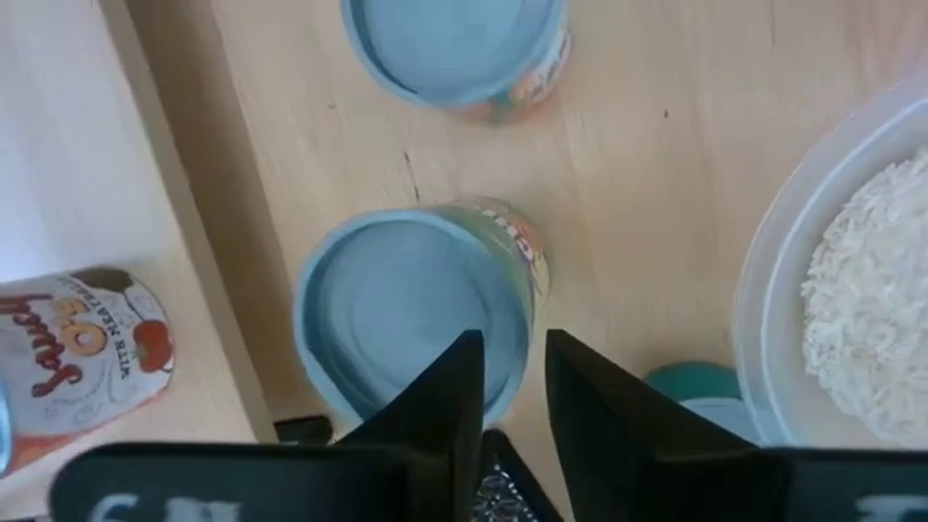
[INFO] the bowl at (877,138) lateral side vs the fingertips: right
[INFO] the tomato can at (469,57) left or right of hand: left
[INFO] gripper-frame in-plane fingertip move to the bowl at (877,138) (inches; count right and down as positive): [3.9, -1.8]
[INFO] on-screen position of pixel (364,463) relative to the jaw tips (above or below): below
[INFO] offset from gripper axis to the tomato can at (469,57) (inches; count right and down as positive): [-0.4, -2.6]
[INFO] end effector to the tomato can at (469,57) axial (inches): 2.1
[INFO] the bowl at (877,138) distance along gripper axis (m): 0.031
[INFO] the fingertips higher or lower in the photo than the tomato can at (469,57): lower
